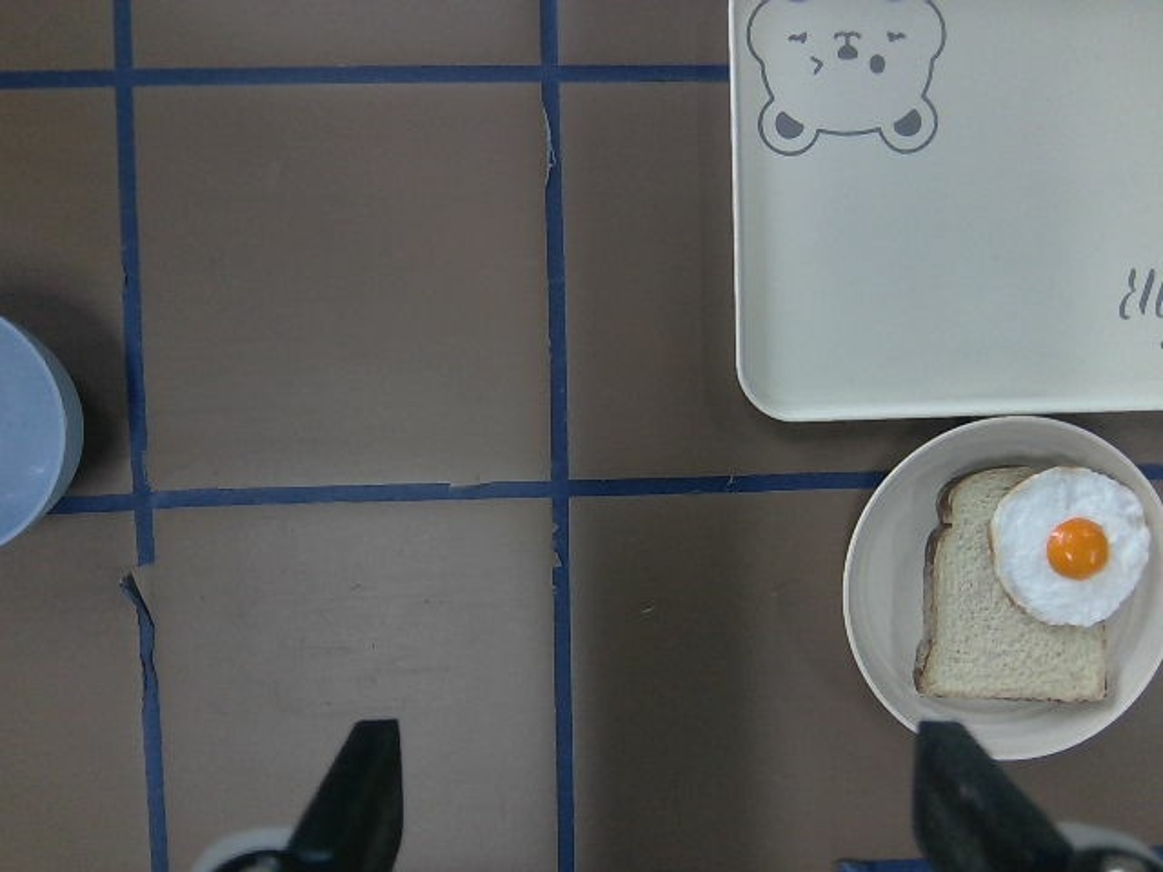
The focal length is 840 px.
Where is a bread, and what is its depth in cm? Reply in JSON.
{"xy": [984, 649], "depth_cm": 48.6}
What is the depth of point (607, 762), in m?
0.503
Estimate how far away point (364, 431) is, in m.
0.488
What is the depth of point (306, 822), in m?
0.113
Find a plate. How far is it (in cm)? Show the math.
Pixel: (898, 518)
Opposite edges: (1003, 418), (1003, 758)
Apparent size = 758 − 418 = 340 px
Actual size ≈ 19.6 cm
Depth = focal length × actual size / apparent size = 840 × 19.6 / 340 = 48.4 cm
